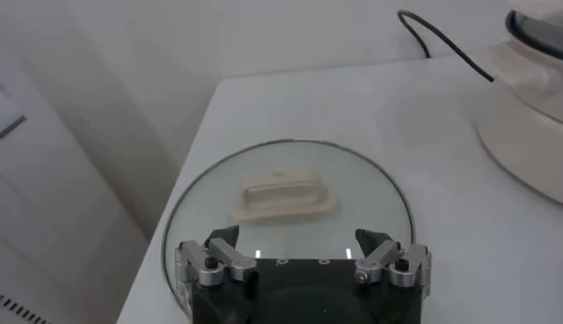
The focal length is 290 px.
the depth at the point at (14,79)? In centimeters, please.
Estimated at 48.1 cm.
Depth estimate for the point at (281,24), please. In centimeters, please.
Depth: 57.9 cm.
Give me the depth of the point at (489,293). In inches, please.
It's roughly 9.9 in from the lens.
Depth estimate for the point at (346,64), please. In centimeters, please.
The depth is 63.3 cm.
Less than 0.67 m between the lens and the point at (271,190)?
Yes.
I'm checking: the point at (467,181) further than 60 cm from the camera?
No.
